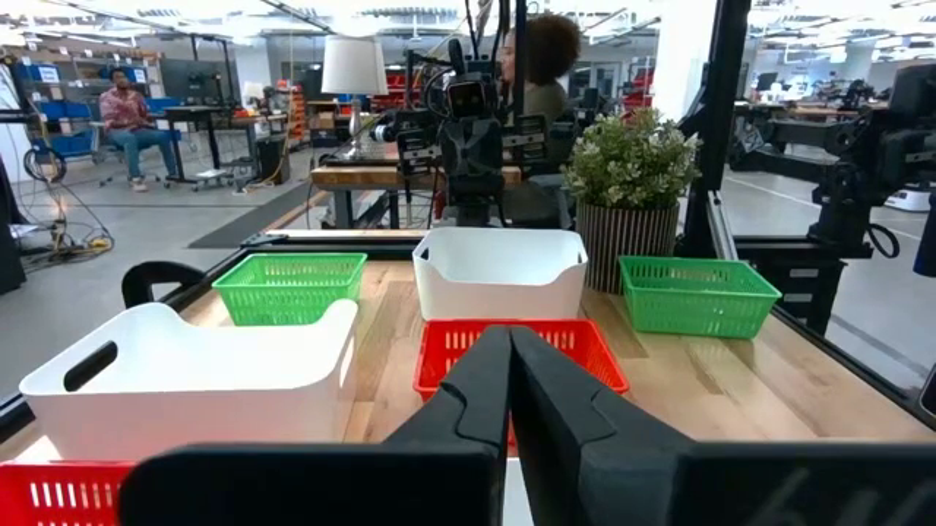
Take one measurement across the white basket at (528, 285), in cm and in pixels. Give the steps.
True size ≈ 18.7 cm
Edges: (416, 274), (584, 272)
Apparent size = √((584 − 416)² + (274 − 272)²) = 168 px
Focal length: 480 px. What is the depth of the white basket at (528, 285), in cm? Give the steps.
Distance from the camera = focal length × true size / apparent size = 480 × 18.7 / 168 = 53.4 cm
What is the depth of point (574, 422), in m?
0.063
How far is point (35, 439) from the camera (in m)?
0.374
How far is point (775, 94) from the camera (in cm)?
404.0
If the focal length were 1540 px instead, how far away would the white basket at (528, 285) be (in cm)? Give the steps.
Distance from the camera = focal length × true size / apparent size = 1540 × 18.7 / 168 = 171.4 cm
